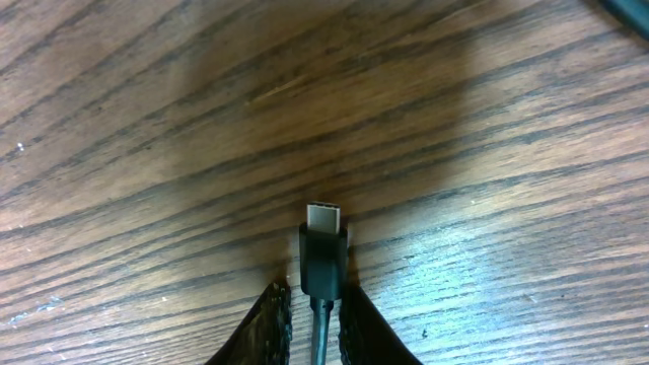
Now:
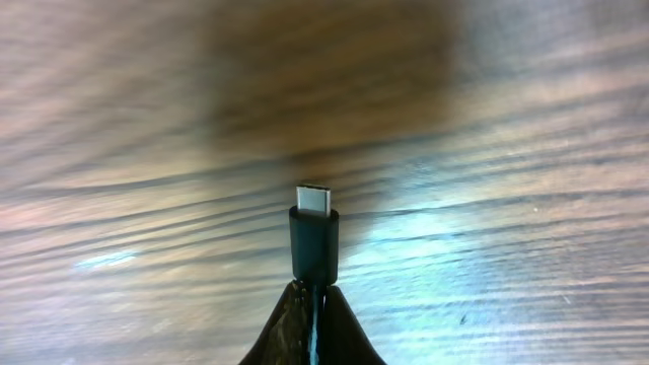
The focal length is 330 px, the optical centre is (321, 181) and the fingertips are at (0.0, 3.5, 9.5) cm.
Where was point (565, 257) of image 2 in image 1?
[518, 251]
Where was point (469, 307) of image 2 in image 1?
[428, 319]
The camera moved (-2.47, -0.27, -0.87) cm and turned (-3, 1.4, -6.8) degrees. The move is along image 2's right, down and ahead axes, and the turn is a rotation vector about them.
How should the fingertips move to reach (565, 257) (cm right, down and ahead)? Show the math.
Match in image 1: (518, 251)
Lens distortion: small
With the camera's turn undone = (518, 251) rotated by (3, -1.4, 6.8) degrees = (497, 254)
Parallax in x = 497 − 565 = -68 px
Pixels from centre = 497 − 321 = 176 px
Depth = (focal length × move right − pixels from centre × move ahead) / parallax = (330 × (-2.47) − 176 × (-0.87)) / (-68) = (-815.1 − (-153.12)) / (-68) = -661.98 / (-68) = 9.7 cm
Right of the camera = (x − centre x) × depth / focal length = (565 − 321) × 9.7 / 330 = 7.2 cm
Down from the camera = (y − centre y) × depth / focal length = (257 − 181) × 9.7 / 330 = 2.2 cm
From the fingertips = (right, down, depth) − fingertips = (7.2, 2.2, 9.7) − (0.0, 3.5, 9.5) = (7.2, -1.3, 0.2) cm
Would the fingertips close on that exact spot? no
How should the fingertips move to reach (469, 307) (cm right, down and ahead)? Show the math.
Match in image 1: (428, 319)
Lens distortion: small
With the camera's turn undone = (428, 319) rotated by (3, -1.4, 6.8) degrees = (401, 309)
Parallax in x = 401 − 469 = -68 px
Pixels from centre = 401 − 321 = 80 px
Depth = (focal length × move right − pixels from centre × move ahead) / parallax = (330 × (-2.47) − 80 × (-0.87)) / (-68) = (-815.1 − (-69.6)) / (-68) = -745.5 / (-68) = 11.0 cm
Right of the camera = (x − centre x) × depth / focal length = (469 − 321) × 11.0 / 330 = 4.9 cm
Down from the camera = (y − centre y) × depth / focal length = (307 − 181) × 11.0 / 330 = 4.2 cm
From the fingertips = (right, down, depth) − fingertips = (4.9, 4.2, 11.0) − (0.0, 3.5, 9.5) = (4.9, 0.7, 1.5) cm
Would the fingertips close on that exact spot? maybe
